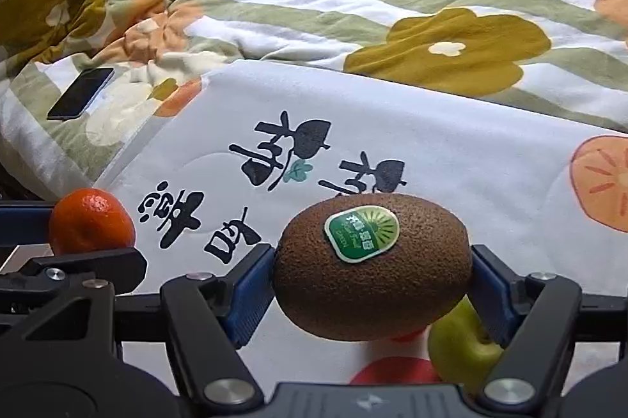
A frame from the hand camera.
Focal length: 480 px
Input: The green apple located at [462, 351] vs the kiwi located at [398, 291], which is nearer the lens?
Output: The kiwi, I think.
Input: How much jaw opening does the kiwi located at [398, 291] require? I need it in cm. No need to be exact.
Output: Around 5 centimeters, I'd say.
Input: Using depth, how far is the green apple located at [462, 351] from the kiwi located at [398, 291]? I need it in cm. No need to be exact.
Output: It's about 8 centimeters.
